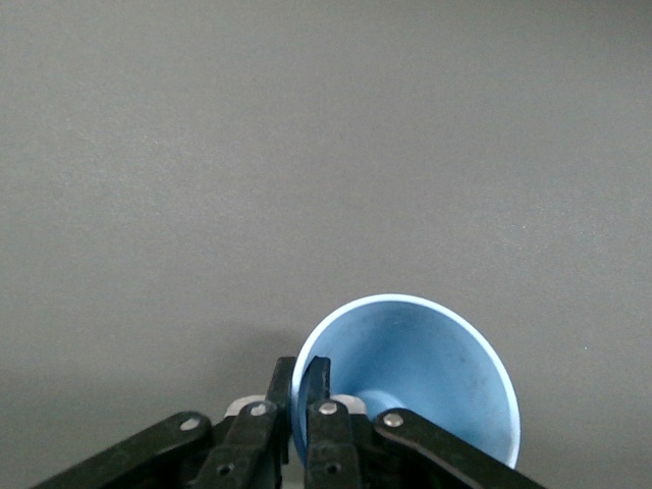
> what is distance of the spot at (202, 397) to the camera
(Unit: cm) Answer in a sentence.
The spot at (202, 397) appears at a camera distance of 22.7 cm.
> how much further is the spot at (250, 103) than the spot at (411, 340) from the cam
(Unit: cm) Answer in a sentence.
Relative to the camera, the spot at (250, 103) is deeper than the spot at (411, 340) by 7.6 cm.
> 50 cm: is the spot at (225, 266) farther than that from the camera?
no
